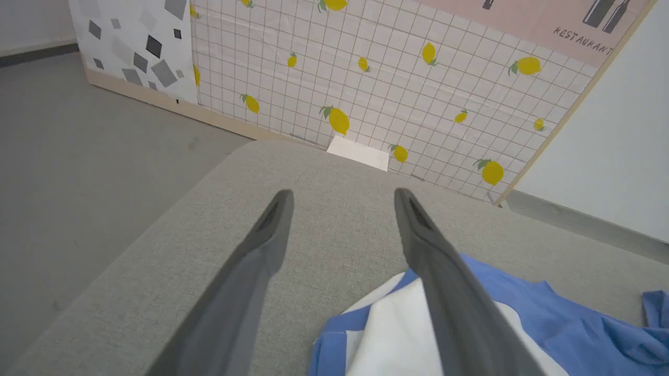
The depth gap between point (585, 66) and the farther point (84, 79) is 48.9 centimetres.
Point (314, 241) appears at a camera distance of 30.1 centimetres.
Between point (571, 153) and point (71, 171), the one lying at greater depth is point (571, 153).
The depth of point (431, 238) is 8.2 centimetres.
